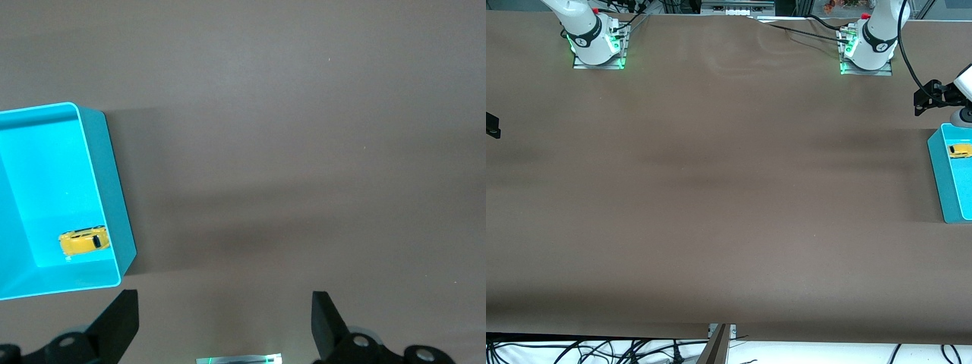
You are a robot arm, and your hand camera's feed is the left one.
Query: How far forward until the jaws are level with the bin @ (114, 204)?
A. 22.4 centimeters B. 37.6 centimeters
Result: B
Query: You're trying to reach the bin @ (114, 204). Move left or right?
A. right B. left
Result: B
